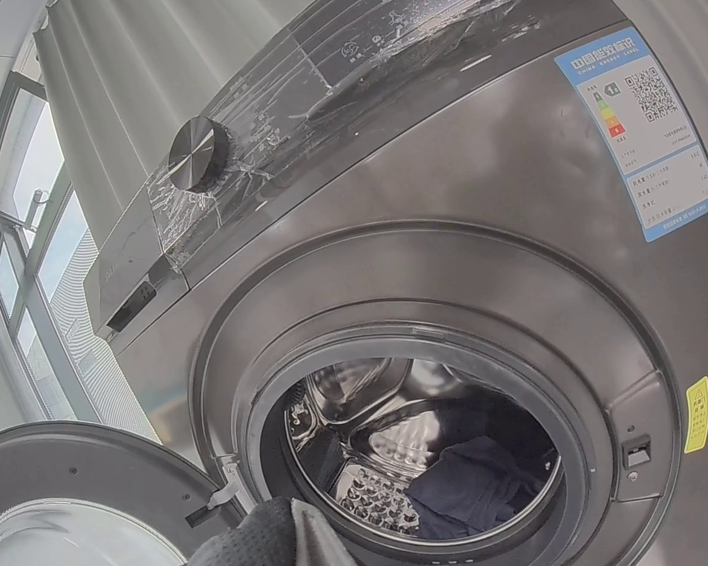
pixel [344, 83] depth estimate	6.9 inches
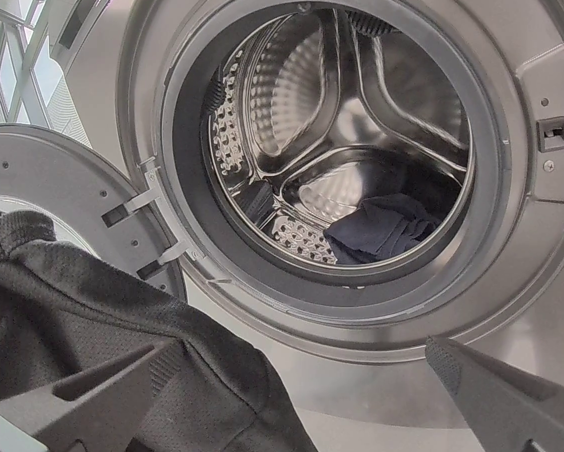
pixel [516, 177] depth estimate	5.2 inches
